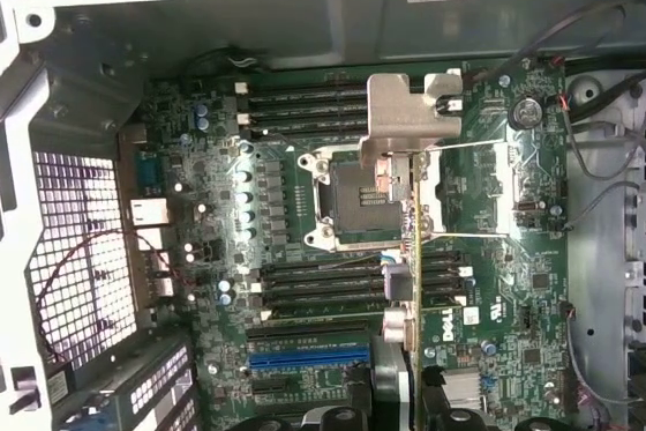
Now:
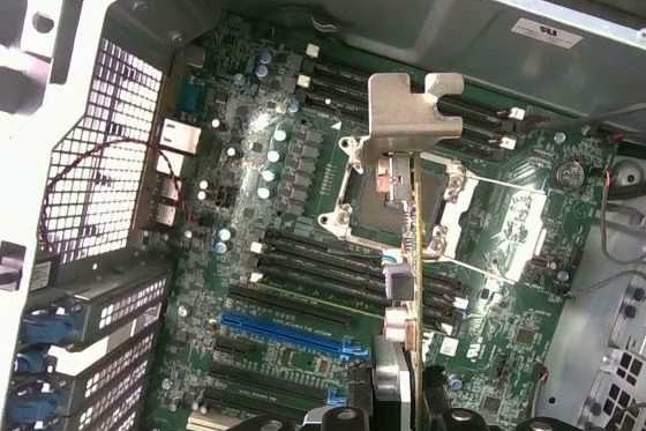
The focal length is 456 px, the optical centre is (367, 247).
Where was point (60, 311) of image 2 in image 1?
[92, 410]
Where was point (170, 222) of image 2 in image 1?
[170, 292]
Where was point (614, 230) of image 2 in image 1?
[591, 149]
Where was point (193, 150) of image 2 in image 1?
[166, 220]
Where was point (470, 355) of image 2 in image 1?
[494, 317]
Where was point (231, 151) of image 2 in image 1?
[201, 208]
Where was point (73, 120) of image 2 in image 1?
[36, 237]
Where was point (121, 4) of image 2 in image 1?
[41, 116]
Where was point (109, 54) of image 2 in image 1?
[51, 164]
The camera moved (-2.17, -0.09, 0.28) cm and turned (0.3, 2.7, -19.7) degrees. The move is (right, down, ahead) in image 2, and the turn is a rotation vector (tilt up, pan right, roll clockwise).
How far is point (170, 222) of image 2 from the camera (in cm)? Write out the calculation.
Same point in image 1: (170, 292)
Lens distortion: small
With the camera's turn undone = (170, 292) rotated by (-0.3, -2.7, 19.7) degrees = (140, 221)
Parallax in x = 140 - 170 = -30 px
Pixels from centre = 140 - 367 = -227 px
Depth = (focal length · move right - pixels from centre · move ahead) / parallax = (456 · (-2.17) - (-227) · 0.28) / (-30) = (-989.52 - (-63.56)) / (-30) = -925.96 / (-30) = 30.9 cm
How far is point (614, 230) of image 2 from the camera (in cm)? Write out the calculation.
Same point in image 1: (591, 149)
Lens distortion: small
With the camera's turn undone = (591, 149) rotated by (-0.3, -2.7, 19.7) degrees = (584, 229)
Parallax in x = 584 - 614 = -30 px
Pixels from centre = 584 - 367 = 217 px
Depth = (focal length · move right - pixels from centre · move ahead) / parallax = (456 · (-2.17) - 217 · 0.28) / (-30) = (-989.52 - 60.76) / (-30) = -1050.28 / (-30) = 35.0 cm
